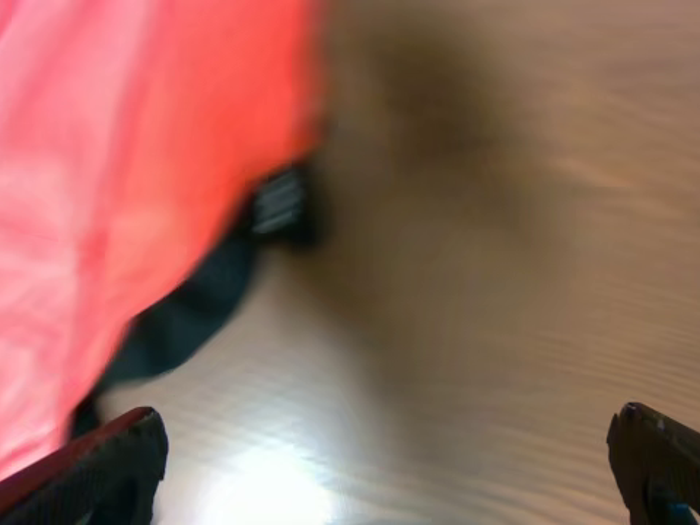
how far ahead of the gripper tips is the shirt located at 64,219 along its axis
(in mm) 124
Could you work out how far sideways the hand has to go to line up with the shirt located at 64,219 (mm)? left: 142
